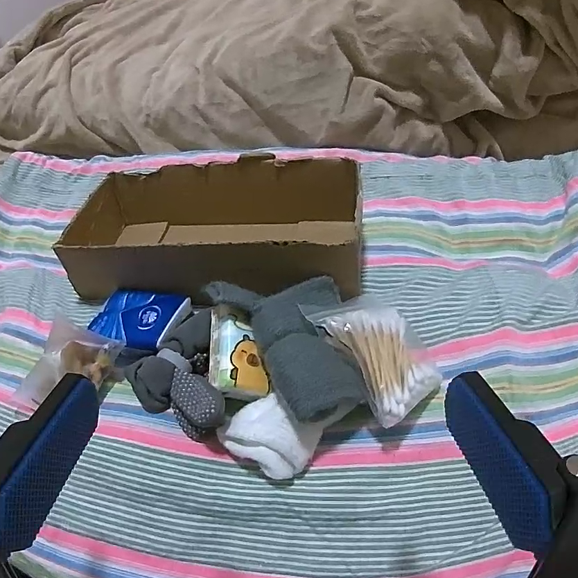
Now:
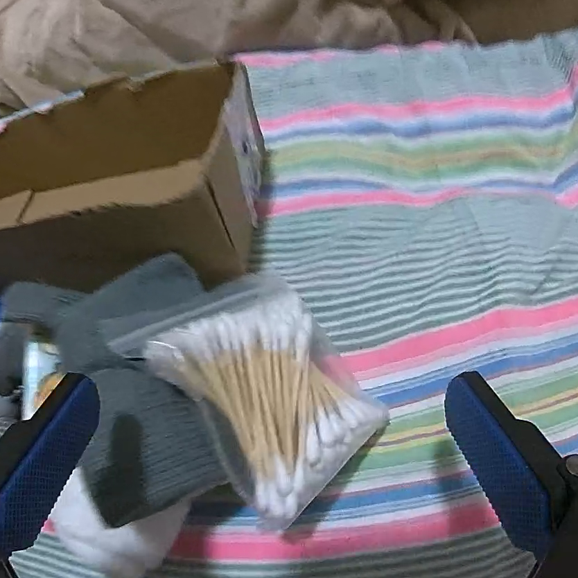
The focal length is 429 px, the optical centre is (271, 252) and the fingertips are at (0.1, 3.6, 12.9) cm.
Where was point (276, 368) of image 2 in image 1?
[389, 343]
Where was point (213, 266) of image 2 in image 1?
[343, 288]
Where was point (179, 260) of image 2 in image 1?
[330, 280]
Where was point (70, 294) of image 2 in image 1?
[249, 293]
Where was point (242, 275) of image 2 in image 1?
[357, 296]
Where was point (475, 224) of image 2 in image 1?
[492, 282]
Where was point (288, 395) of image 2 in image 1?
[398, 355]
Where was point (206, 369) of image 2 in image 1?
[359, 337]
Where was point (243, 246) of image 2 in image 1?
[360, 279]
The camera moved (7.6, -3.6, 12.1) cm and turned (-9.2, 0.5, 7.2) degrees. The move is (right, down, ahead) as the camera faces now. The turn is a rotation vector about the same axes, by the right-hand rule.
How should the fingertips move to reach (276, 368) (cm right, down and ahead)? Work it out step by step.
Match in image 1: (389, 343)
Lens distortion: too large to triangulate
Estimated depth ~ 14.5 cm
Right of the camera = (x - centre x) * depth / focal length = (276 - 271) * 14.5 / 429 = 0.2 cm
Down from the camera = (y - centre y) * depth / focal length = (368 - 252) * 14.5 / 429 = 3.9 cm
Offset = (right, down, depth) - fingertips = (0.2, 3.9, 14.5) - (0.1, 3.6, 12.9) = (0.1, 0.3, 1.6) cm
Between the fingers? maybe
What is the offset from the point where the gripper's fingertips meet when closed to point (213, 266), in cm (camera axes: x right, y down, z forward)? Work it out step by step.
Match in image 1: (343, 288)
Lens distortion: small
Without the rotation = (343, 288) rotated by (9.2, -0.5, -7.2) degrees = (339, 210)
Shift in x = 339 - 213 = 126 px
Pixels from centre = 339 - 271 = 68 px
Depth = (focal length * move right - pixels from centre * move ahead) / shift = (429 * 7.6 - 68 * 12.1) / 126 = (3260.4 - 822.8) / 126 = 2437.6 / 126 = 19.3 cm
Right of the camera = (x - centre x) * depth / focal length = (213 - 271) * 19.3 / 429 = -2.6 cm
Down from the camera = (y - centre y) * depth / focal length = (266 - 252) * 19.3 / 429 = 0.6 cm
Offset = (right, down, depth) - fingertips = (-2.6, 0.6, 19.3) - (0.1, 3.6, 12.9) = (-2.7, -3.0, 6.4) cm
Between the fingers? no
